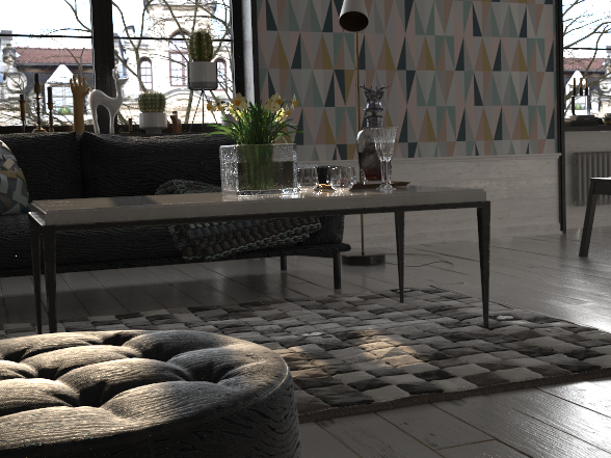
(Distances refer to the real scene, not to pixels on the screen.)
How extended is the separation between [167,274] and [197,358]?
3.80m

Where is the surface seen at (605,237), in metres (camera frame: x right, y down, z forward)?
(2.10, 0.06, 6.30)

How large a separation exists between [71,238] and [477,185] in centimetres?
336

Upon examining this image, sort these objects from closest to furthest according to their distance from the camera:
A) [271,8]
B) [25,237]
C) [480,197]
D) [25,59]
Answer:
[480,197] < [25,237] < [271,8] < [25,59]

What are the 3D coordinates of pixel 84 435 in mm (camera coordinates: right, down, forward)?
(-249, 235, 1075)

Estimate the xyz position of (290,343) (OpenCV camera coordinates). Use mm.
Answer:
(-48, 379, 3076)

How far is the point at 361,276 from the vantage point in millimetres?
4766

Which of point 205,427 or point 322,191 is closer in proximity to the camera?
point 205,427

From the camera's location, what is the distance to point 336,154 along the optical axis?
6.09m

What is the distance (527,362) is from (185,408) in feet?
5.49

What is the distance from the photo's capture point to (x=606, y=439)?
199 cm

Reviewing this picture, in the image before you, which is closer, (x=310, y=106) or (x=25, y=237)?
(x=25, y=237)

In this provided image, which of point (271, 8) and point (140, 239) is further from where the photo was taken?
point (271, 8)

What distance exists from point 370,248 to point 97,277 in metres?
1.85

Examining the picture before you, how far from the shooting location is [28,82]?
115ft

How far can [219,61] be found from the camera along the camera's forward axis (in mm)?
37181

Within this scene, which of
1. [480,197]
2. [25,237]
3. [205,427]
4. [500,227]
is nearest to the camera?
[205,427]

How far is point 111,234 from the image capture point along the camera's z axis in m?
3.97

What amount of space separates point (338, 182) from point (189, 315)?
0.87 m

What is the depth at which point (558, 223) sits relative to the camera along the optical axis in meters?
6.68

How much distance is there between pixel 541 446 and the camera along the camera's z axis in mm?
1970

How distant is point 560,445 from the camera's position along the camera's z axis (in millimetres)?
1970

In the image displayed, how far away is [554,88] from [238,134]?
4038 millimetres
